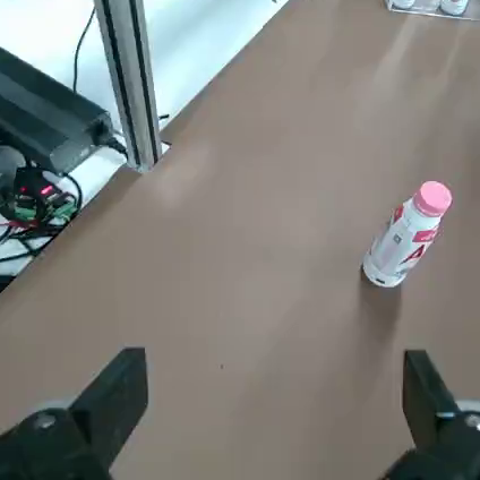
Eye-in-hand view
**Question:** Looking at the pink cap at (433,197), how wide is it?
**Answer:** 0.037 m

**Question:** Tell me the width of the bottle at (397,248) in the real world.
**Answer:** 0.058 m

